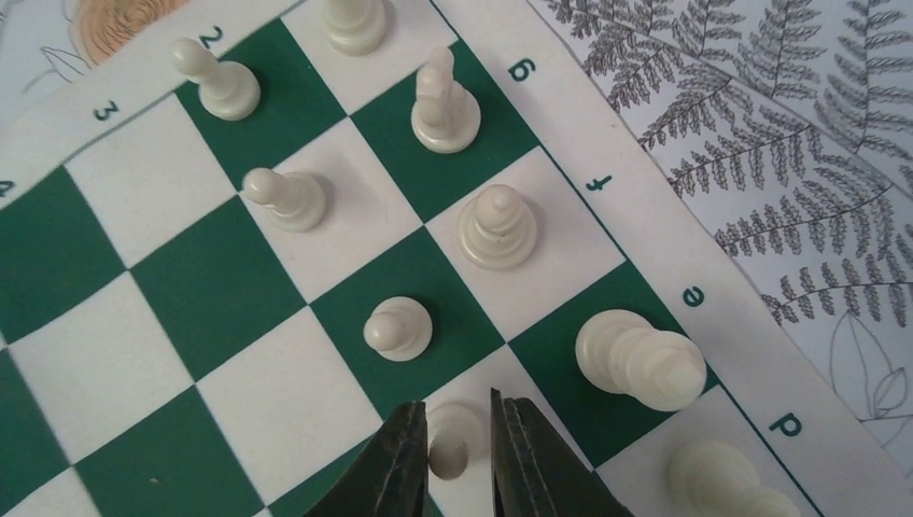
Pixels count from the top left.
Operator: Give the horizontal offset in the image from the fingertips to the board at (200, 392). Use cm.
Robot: Left: 7 cm.
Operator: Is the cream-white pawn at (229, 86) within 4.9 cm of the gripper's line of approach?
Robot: Nope.
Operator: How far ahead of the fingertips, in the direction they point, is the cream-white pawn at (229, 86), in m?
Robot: 0.06 m.
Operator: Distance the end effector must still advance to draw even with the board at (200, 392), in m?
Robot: 0.02 m.
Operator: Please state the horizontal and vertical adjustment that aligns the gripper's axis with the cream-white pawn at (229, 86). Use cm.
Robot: Left: 6 cm, up: 6 cm.
